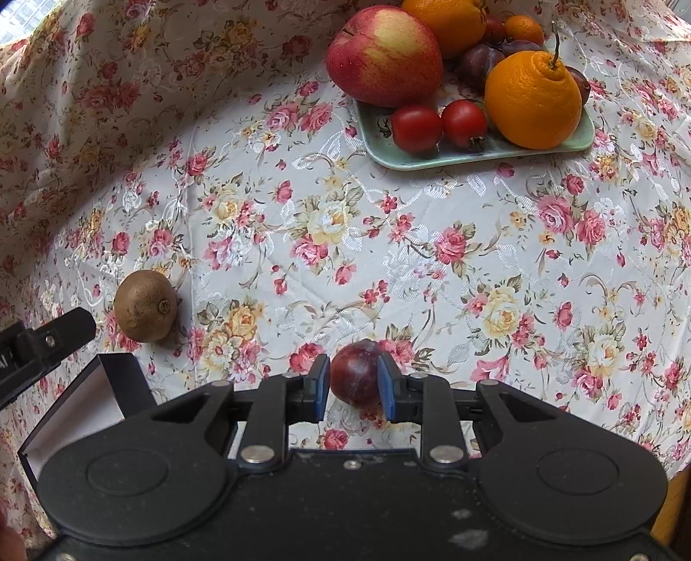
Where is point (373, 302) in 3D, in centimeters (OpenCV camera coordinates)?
(1.1, 1.2, 19.3)

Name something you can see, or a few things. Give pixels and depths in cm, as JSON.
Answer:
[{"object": "tablecloth", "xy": [328, 241], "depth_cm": 20.2}, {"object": "tray", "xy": [380, 144], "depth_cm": 20.3}, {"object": "plum", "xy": [356, 372], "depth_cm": 16.2}, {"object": "kiwi", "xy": [146, 305], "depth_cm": 17.9}]

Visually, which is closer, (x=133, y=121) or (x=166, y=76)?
(x=166, y=76)

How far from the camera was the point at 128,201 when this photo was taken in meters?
0.237

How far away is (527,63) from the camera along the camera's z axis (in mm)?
134

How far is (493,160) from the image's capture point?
0.195m

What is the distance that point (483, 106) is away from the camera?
0.197m

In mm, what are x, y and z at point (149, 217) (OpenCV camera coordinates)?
(-174, -56, 230)

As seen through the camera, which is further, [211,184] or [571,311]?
[211,184]

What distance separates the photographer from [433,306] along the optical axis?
7.37 inches

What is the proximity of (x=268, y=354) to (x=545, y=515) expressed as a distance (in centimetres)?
18.4

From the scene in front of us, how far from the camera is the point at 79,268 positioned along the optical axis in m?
0.239

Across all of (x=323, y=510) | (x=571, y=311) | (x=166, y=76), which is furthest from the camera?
(x=166, y=76)

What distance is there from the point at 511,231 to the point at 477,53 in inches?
5.22

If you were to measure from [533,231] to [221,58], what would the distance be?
0.271m

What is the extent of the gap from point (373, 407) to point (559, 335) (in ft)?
0.412

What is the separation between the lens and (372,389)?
0.523 feet

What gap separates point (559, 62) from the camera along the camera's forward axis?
4.94 inches
